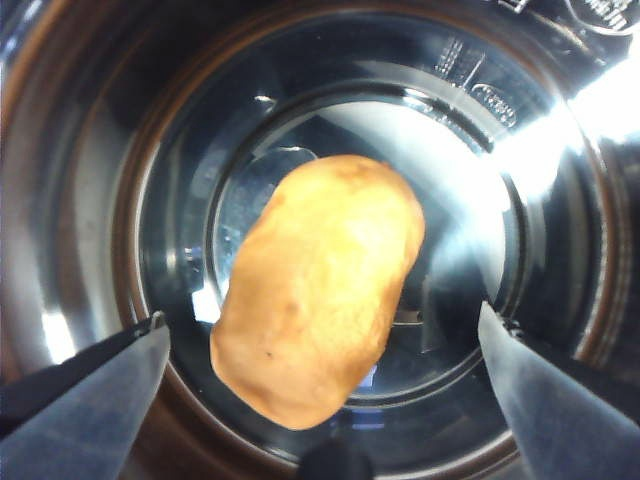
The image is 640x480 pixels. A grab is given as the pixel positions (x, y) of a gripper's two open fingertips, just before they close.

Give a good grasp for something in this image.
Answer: [[218, 247], [425, 321]]

